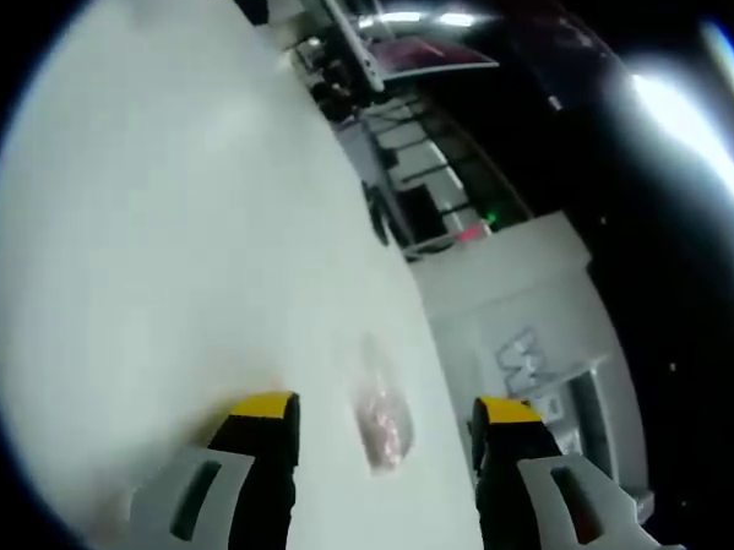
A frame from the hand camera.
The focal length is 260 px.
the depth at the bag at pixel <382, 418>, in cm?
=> 19.0 centimetres
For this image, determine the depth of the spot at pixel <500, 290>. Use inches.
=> 94.9 inches
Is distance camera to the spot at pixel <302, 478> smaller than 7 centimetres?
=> no
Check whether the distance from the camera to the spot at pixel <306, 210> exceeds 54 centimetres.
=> no
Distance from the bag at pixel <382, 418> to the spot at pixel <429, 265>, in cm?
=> 269.6 centimetres
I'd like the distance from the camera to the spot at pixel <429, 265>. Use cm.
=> 279.1 centimetres
